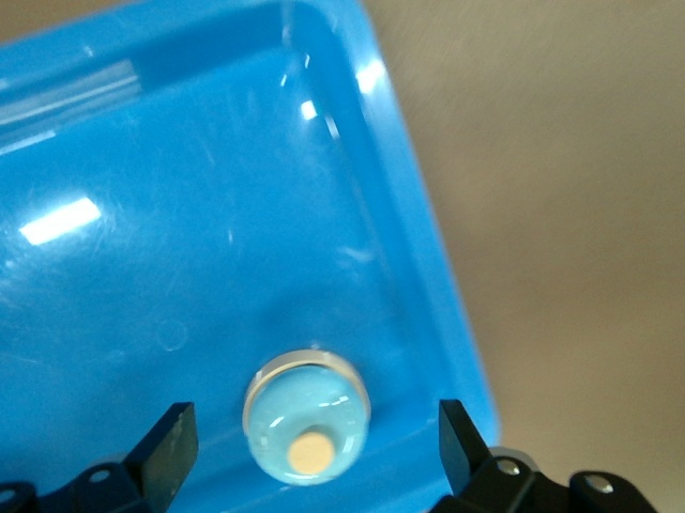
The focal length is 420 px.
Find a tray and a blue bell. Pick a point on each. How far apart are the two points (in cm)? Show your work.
Tray: at (162, 214), depth: about 19.5 cm
Blue bell: at (307, 410), depth: about 18.9 cm
Gap across the image: about 11.4 cm
Depth gap = 19.5 - 18.9 = 0.6 cm
Straight-line distance = sqrt(gap across the image^2 + depth gap^2) = sqrt(11.4^2 + 0.6^2) = 11.4 cm
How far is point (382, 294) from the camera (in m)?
0.219
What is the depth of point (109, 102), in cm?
18.1
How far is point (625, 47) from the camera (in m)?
0.215
